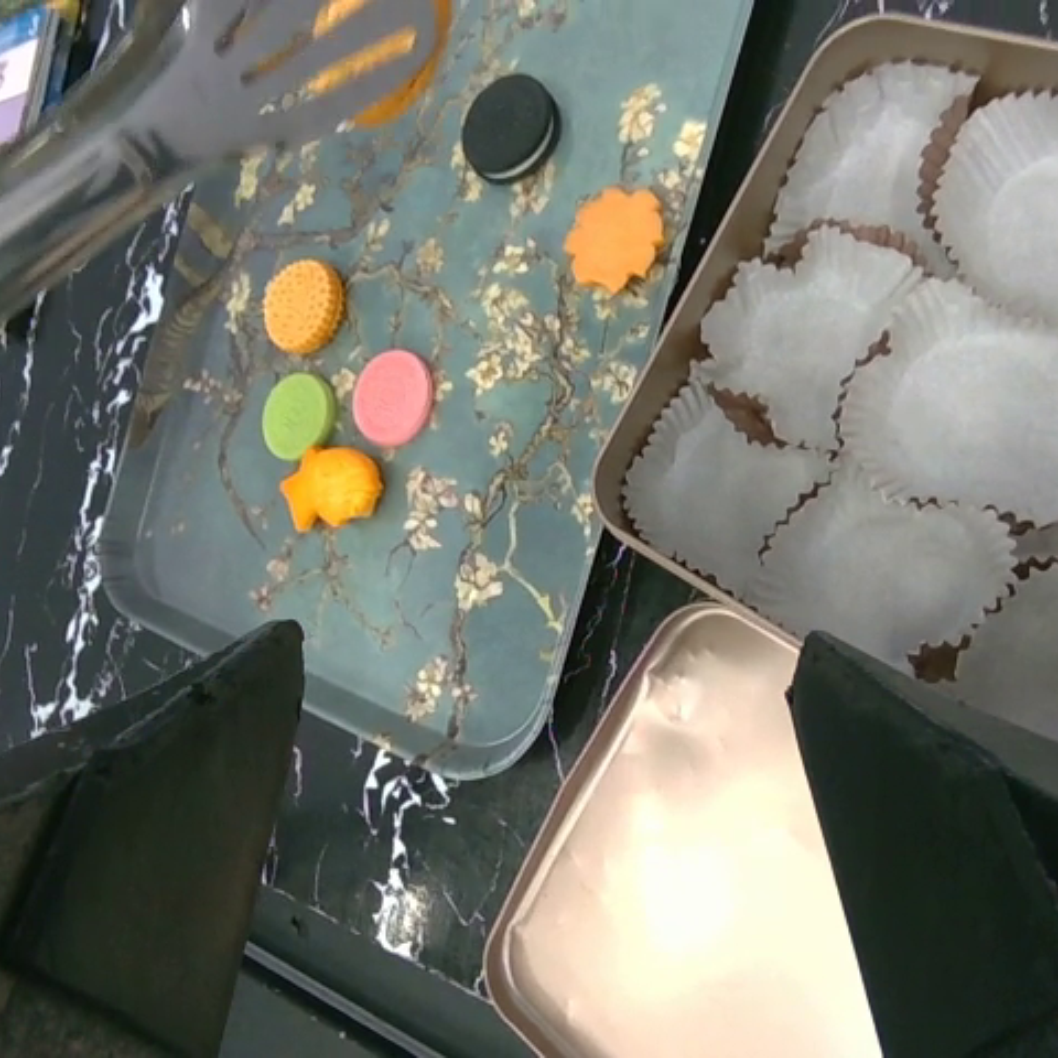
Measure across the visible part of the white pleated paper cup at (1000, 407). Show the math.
Physical size: about 6.1 cm
Edges: (971, 504), (1028, 320)
Size in pixels = sqrt((1028 - 971)^2 + (504 - 320)^2) = 193 px
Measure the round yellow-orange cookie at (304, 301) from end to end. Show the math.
Physical size: about 4.8 cm
Edges: (304, 261), (304, 353)
Size in pixels = 353 - 261 = 92 px
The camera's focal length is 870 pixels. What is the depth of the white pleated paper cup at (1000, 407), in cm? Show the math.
Distance from the camera = focal length * physical size / size in pixels = 870 * 6.1 / 193 = 27.5 cm
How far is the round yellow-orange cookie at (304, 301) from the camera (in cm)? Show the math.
Distance from the camera = focal length * physical size / size in pixels = 870 * 4.8 / 92 = 45.4 cm
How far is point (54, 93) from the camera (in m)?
0.60
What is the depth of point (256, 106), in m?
0.20
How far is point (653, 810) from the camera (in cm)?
32.6
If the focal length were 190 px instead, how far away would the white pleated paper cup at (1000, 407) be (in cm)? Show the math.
Distance from the camera = focal length * physical size / size in pixels = 190 * 6.1 / 193 = 6.0 cm
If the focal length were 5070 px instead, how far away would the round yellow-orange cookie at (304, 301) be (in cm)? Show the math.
Distance from the camera = focal length * physical size / size in pixels = 5070 * 4.8 / 92 = 264.5 cm
